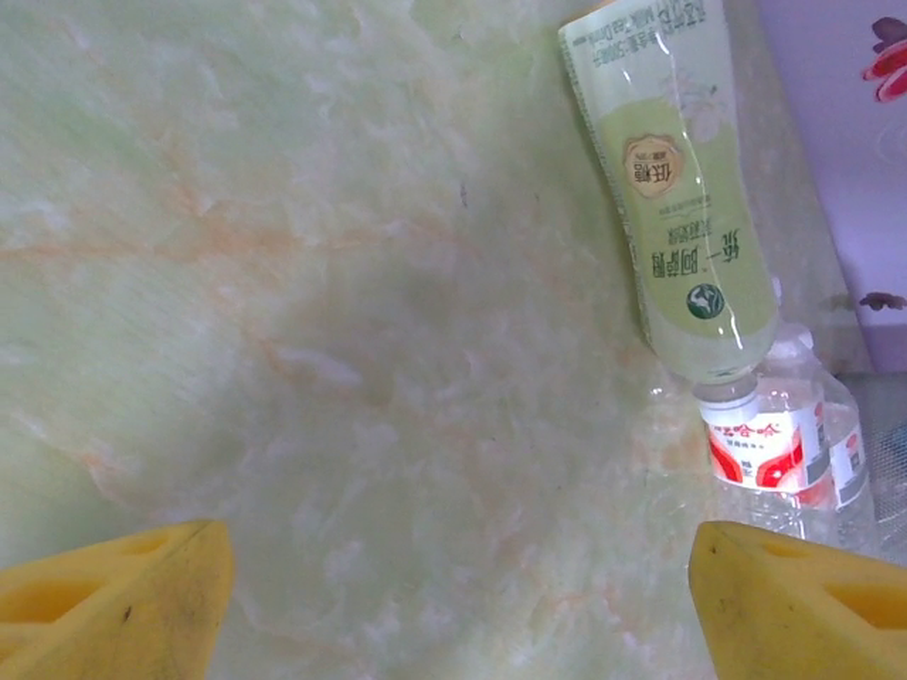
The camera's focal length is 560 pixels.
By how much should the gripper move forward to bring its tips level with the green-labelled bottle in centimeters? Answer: 16.8 cm.
